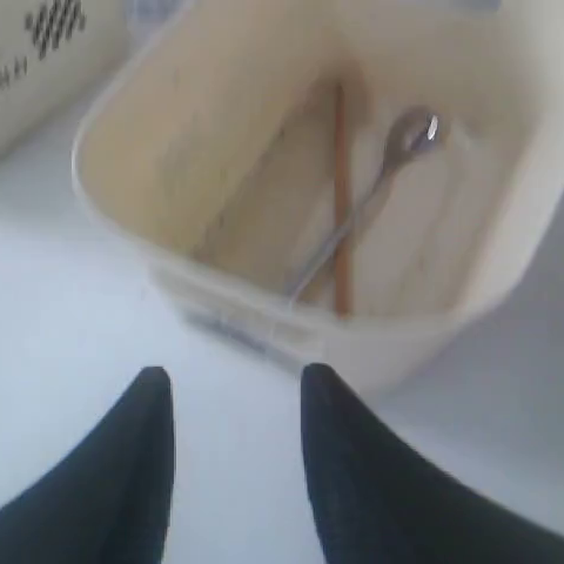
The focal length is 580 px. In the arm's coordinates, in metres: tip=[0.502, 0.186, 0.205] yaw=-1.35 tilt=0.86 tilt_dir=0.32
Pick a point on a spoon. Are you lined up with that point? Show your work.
Spoon: at (380, 176)
Where the gripper would land if lowered straight down: (259, 508)
Offset right in the picture ≈ 0.086 m
Offset up in the picture ≈ 0.204 m
Picture right, in the arm's axes = (cos(yaw), sin(yaw)) = (cos(-1.35), sin(-1.35)) = (0.219, -0.976)
Picture up, in the arm's axes = (-sin(yaw), cos(yaw)) = (0.976, 0.219)
Move = offset right · picture right + offset up · picture up = 0.086 · (0.219, -0.976) + 0.204 · (0.976, 0.219) = (0.218, -0.039) m
New position = tip + move = (0.502, 0.186) + (0.218, -0.039) = (0.720, 0.147) m
Distance to move = √(0.218² + (-0.039)²) = 0.221 m
Lined up (within 0.02 m)? 0.221 ≥ 0.02, so no
